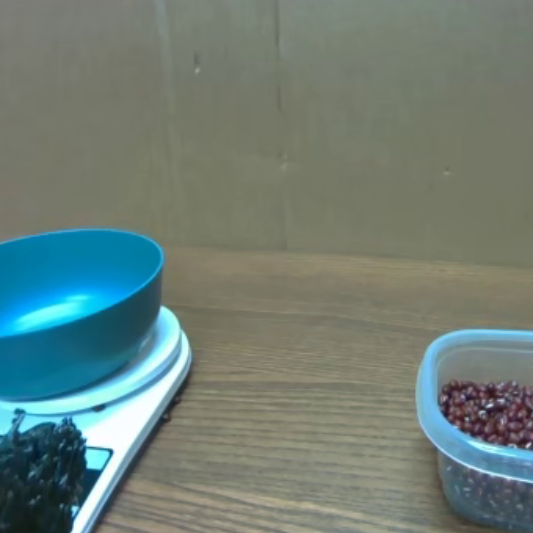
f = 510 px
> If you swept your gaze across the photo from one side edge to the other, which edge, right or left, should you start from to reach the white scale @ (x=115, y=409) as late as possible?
right
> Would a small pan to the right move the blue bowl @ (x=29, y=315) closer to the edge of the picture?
yes
